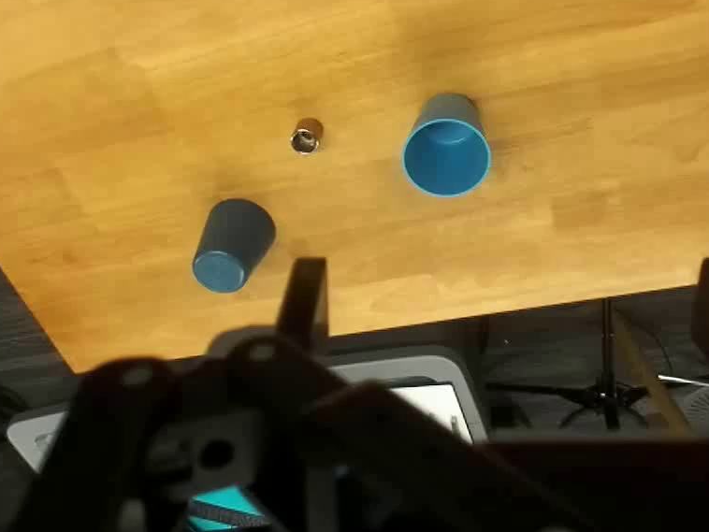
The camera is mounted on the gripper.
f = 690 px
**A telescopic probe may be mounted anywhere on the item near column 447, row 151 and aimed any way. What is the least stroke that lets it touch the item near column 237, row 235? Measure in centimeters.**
about 18.6 centimeters

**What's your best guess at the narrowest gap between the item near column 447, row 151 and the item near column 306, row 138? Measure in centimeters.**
about 7.9 centimeters

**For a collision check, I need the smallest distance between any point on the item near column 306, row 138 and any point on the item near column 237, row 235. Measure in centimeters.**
about 12.3 centimeters

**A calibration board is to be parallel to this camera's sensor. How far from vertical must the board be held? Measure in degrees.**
about 51 degrees

